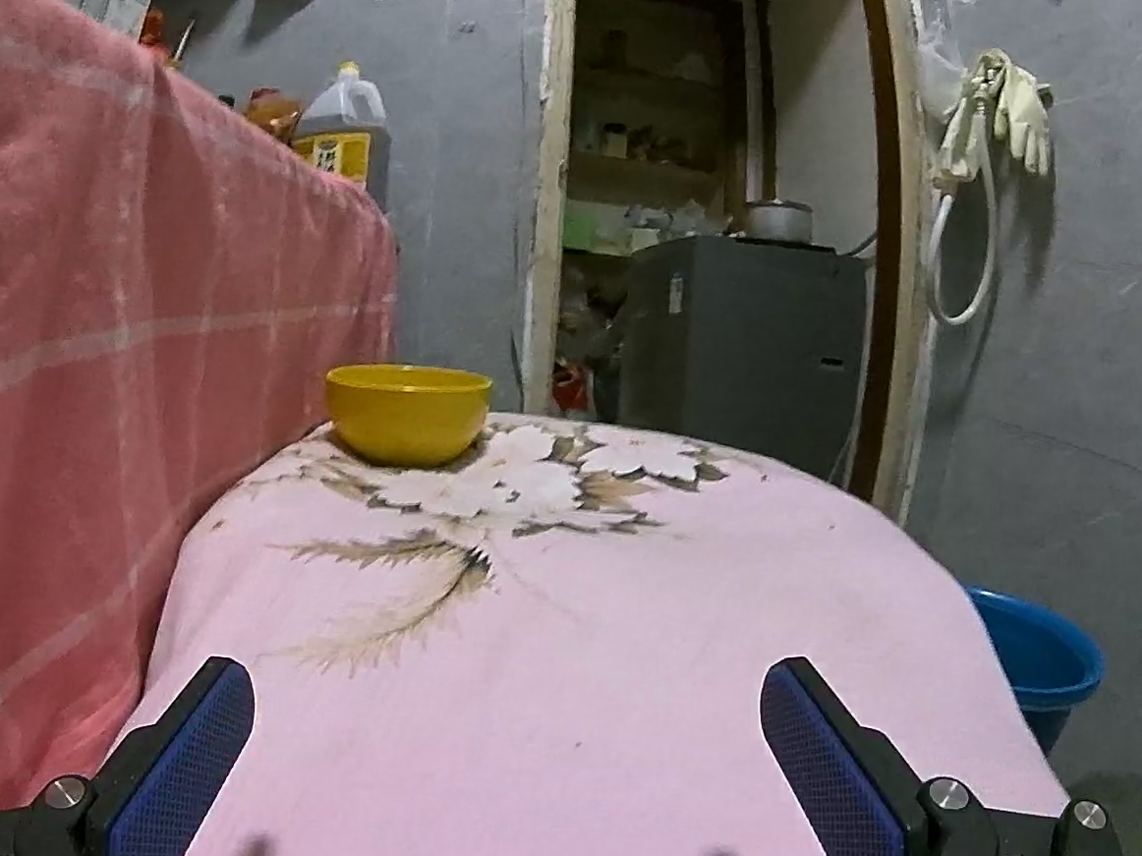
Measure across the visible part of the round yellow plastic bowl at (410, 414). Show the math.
Actual span ~ 12.5 cm
Opposite edges: (327, 410), (485, 422)
Apparent span = sqrt((485 - 327)**2 + (422 - 410)**2) = 158 px
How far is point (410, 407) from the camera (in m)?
0.434
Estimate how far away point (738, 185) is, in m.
1.898
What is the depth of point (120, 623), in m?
0.221
